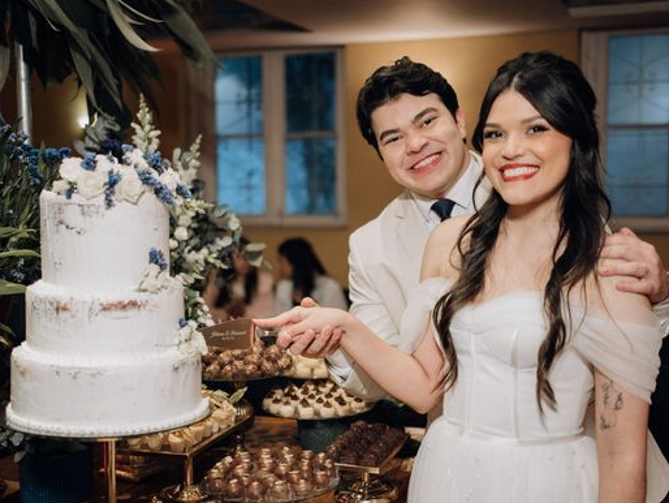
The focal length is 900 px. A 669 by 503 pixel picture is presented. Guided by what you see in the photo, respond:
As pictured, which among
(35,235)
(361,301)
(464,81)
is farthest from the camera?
(464,81)

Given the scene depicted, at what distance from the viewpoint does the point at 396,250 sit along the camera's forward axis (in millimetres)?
2946

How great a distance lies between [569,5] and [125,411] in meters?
7.40

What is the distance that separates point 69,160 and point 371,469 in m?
1.22

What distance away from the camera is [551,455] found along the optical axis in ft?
6.61

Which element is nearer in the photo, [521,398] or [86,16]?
[521,398]

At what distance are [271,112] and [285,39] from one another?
1.01 metres

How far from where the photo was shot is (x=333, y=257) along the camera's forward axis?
10.1 metres

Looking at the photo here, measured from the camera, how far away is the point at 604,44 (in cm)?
905

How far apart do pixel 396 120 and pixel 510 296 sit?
2.94 ft

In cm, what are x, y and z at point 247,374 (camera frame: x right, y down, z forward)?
(-30, 43, 315)

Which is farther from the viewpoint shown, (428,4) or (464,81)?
(464,81)

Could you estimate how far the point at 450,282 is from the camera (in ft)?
7.32

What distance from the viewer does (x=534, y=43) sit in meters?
9.08

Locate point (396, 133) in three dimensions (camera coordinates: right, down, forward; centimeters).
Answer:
(19, -36, 277)

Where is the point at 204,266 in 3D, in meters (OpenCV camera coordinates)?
(-0.36, 0.04, 2.48)

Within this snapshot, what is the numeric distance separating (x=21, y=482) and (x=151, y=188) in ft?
3.02

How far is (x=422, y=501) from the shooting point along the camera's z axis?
7.04 ft

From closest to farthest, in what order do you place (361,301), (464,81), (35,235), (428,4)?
(35,235) < (361,301) < (428,4) < (464,81)

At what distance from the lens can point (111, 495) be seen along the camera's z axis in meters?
2.19

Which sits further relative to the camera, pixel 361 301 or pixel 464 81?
pixel 464 81

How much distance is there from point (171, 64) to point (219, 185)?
1499mm

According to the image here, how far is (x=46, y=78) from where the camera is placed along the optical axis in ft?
11.0
